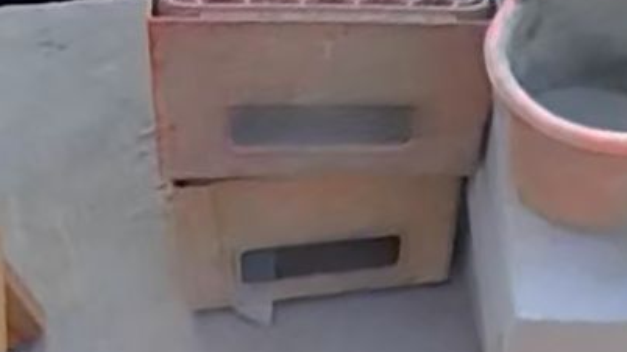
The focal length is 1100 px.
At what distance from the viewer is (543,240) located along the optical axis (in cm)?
135.2

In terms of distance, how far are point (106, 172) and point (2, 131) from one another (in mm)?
246

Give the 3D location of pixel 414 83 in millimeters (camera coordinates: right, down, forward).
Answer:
(131, -121, 1424)

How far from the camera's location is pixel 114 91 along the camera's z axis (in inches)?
84.60

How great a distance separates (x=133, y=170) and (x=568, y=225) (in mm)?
919

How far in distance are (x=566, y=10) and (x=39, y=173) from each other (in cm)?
109.9

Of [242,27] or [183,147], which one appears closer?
[242,27]

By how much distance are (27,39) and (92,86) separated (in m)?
0.168

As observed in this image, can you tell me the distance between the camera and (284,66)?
1401 millimetres

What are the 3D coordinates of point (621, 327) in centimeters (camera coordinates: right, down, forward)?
(36.5, 18.0, 128.3)

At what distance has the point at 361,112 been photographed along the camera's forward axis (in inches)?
57.86

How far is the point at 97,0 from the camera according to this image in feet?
7.406

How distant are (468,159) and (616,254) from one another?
0.288m

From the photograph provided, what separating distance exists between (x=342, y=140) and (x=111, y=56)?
0.818 m

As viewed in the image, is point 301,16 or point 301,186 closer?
point 301,16

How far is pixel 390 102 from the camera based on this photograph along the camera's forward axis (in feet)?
4.770

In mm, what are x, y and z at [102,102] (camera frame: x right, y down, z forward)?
(-399, -141, 2114)

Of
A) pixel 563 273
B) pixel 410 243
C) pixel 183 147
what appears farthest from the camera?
pixel 410 243

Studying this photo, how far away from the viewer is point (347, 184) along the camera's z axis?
1573 millimetres

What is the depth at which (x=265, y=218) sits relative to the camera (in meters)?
1.629

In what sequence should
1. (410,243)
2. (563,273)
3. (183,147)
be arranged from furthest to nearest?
(410,243), (183,147), (563,273)

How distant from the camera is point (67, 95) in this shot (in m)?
2.156

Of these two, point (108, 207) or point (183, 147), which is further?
point (108, 207)
